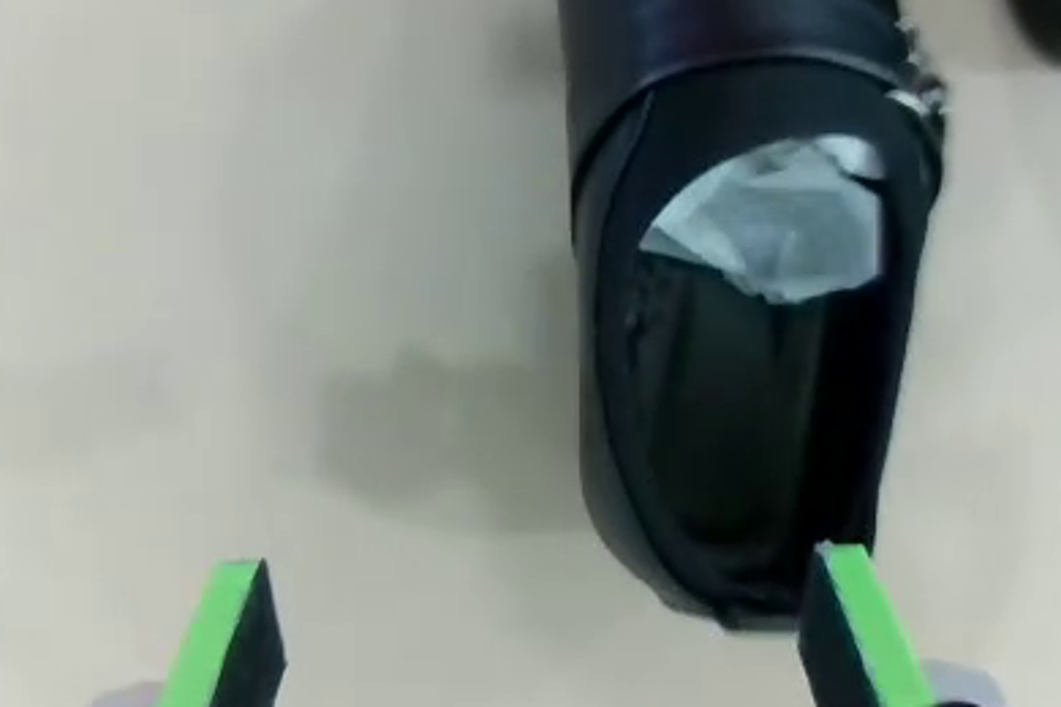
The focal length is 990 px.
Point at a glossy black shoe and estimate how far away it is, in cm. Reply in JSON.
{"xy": [754, 99], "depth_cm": 17.4}
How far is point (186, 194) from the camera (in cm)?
26.0
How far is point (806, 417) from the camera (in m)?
0.226
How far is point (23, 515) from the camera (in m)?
0.272
